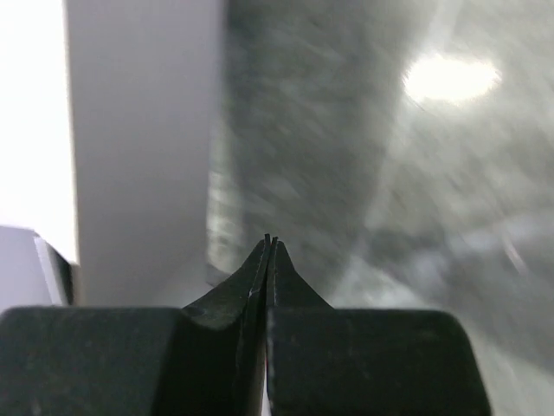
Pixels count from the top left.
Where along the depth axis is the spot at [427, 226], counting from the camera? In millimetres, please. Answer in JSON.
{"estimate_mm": 126}
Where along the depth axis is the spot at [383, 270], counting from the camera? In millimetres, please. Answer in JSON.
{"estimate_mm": 143}
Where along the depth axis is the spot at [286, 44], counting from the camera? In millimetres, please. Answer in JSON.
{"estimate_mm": 147}
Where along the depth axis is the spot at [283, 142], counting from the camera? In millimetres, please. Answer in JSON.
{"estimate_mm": 163}
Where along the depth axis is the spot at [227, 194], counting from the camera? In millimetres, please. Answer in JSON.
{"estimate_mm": 203}
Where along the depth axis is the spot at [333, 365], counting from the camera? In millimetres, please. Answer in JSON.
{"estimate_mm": 30}
